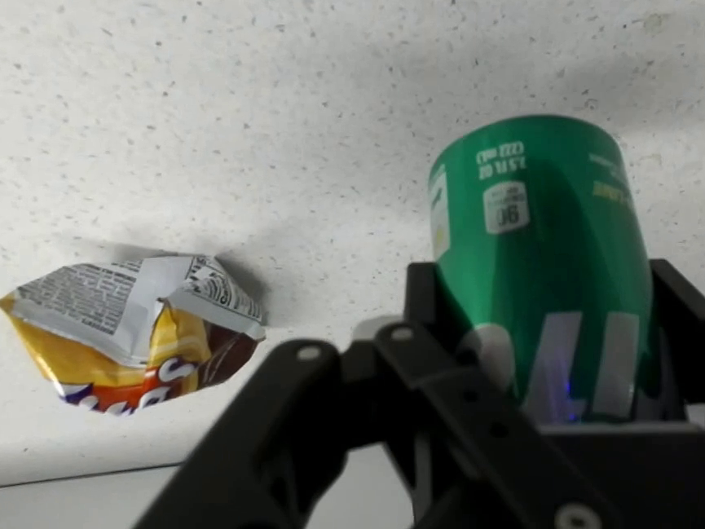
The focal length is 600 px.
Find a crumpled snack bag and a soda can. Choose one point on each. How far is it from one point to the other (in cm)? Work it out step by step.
Crumpled snack bag: at (115, 312), depth ≈ 27.6 cm
Soda can: at (542, 211), depth ≈ 13.7 cm
Offset in the image plane ≈ 17.5 cm
Depth offset = 27.6 - 13.7 = 13.9 cm
Total distance = √(offset in the image plane² + depth offset²) = √(17.5² + 13.9²) = 22.3 cm
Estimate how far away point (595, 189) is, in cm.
14.3
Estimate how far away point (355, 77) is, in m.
0.237
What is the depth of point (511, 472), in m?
0.077
